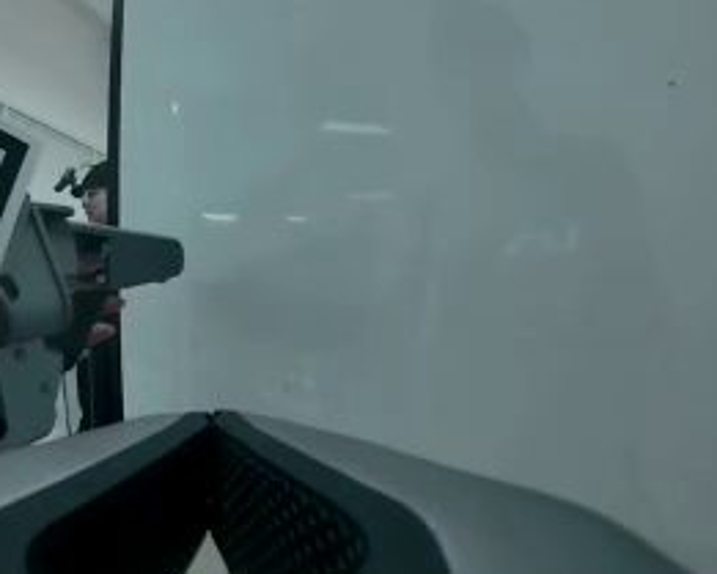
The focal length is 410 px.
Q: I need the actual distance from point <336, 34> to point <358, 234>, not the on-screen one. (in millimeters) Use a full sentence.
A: From point <336, 34> to point <358, 234> it is 143 mm.
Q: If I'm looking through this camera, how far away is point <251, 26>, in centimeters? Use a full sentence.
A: From the viewpoint of this photo, point <251, 26> is 29.2 cm away.
